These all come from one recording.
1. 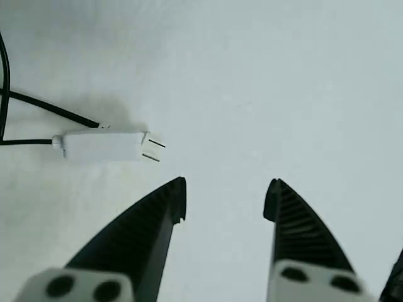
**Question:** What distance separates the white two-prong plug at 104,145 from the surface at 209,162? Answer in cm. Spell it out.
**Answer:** Nine centimetres.

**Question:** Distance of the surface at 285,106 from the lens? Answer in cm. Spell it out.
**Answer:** Twenty-seven centimetres.

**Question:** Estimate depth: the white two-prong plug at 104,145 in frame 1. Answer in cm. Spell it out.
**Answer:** Twenty-two centimetres.

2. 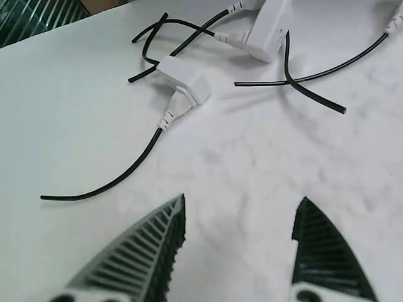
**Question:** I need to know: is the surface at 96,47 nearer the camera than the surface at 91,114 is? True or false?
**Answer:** False.

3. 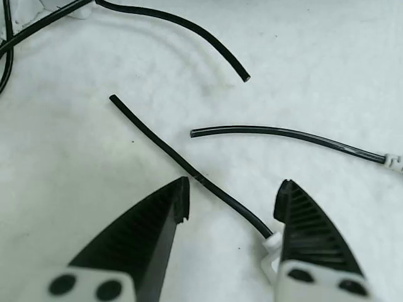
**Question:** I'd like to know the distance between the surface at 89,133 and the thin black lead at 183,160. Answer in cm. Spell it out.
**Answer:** Seven centimetres.

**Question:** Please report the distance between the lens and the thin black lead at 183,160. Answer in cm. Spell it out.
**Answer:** Eighteen centimetres.

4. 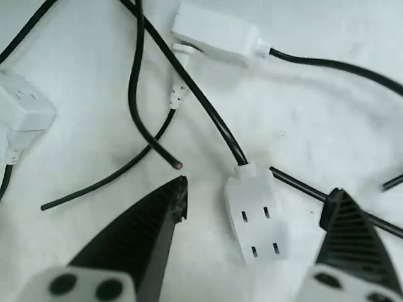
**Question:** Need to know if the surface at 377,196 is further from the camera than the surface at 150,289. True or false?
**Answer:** True.

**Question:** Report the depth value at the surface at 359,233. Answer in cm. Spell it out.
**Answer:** Ten centimetres.

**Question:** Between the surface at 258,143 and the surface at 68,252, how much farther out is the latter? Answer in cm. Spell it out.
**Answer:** Six centimetres.

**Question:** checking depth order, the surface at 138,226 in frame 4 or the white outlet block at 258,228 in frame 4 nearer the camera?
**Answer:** The surface at 138,226 in frame 4.

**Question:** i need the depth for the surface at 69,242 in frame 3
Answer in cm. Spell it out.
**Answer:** Seventeen centimetres.

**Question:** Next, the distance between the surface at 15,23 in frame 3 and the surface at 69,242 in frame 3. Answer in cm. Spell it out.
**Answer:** Seventeen centimetres.

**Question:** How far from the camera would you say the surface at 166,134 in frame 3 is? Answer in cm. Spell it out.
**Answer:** Nineteen centimetres.

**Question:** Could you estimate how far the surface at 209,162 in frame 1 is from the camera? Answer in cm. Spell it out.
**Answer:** Twenty-six centimetres.

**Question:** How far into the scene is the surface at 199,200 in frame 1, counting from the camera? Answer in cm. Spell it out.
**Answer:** Twenty-six centimetres.

